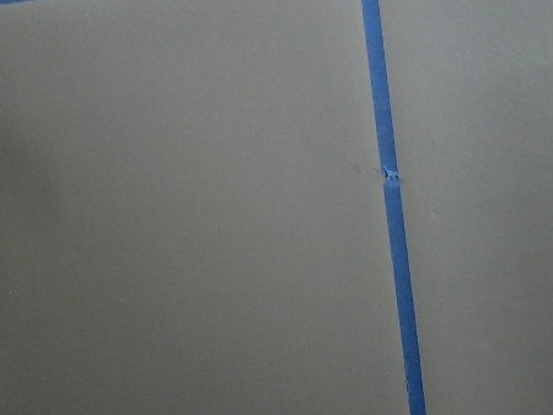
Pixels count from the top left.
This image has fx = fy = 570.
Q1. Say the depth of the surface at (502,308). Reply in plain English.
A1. Relative to the camera, the surface at (502,308) sits at a depth of 13.5 inches.

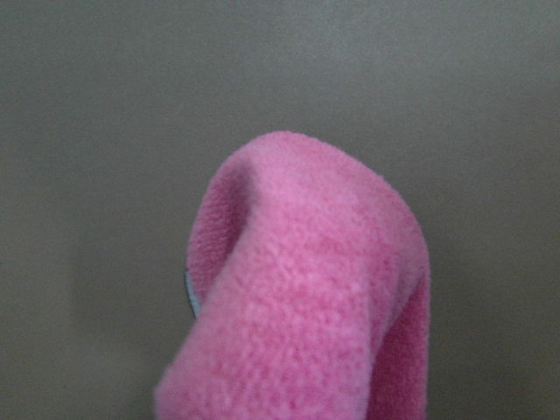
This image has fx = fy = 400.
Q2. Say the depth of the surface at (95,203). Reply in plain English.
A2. Relative to the camera, the surface at (95,203) sits at a depth of 6.8 inches.

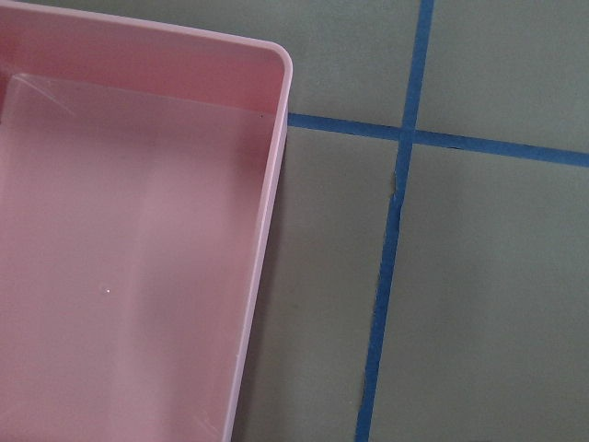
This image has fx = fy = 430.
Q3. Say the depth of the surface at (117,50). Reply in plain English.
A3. Relative to the camera, the surface at (117,50) sits at a depth of 10.5 inches.

